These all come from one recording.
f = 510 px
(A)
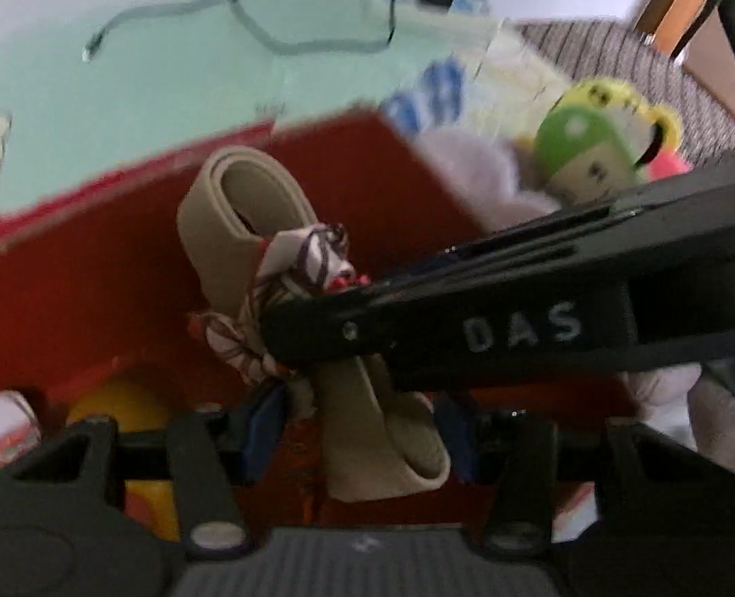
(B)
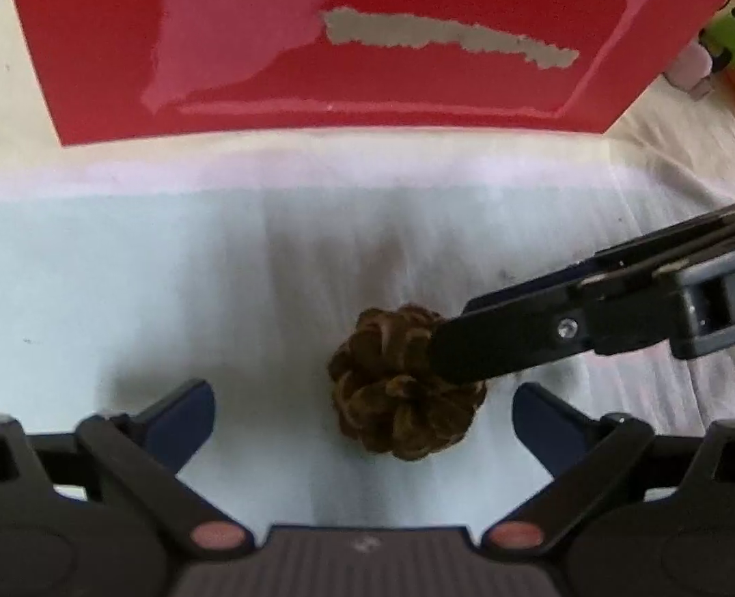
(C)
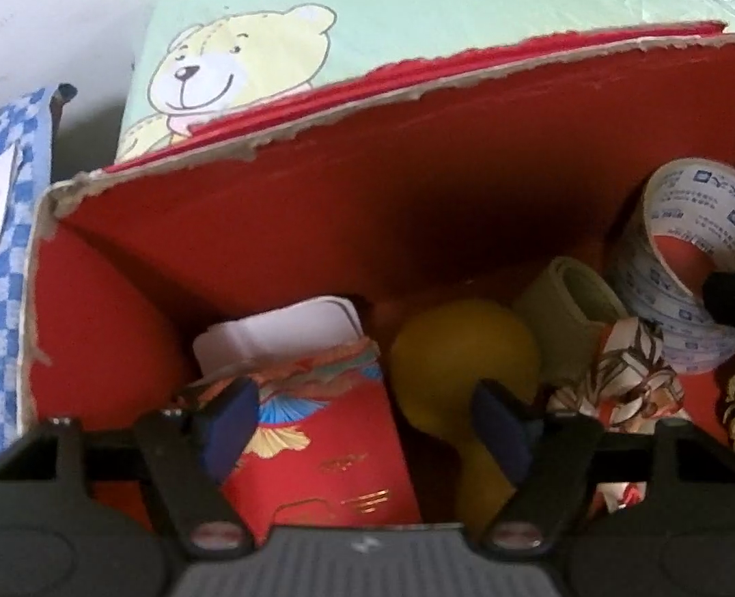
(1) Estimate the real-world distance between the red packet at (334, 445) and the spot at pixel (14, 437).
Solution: Approximately 224 mm.
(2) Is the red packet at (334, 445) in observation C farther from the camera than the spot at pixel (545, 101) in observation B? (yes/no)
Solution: No.
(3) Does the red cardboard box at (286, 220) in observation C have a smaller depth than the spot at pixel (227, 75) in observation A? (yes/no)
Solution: Yes.
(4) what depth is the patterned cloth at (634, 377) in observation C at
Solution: Approximately 164 mm.
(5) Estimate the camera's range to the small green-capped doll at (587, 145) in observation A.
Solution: Approximately 321 mm.
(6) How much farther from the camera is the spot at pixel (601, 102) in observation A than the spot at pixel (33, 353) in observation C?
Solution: 273 mm.
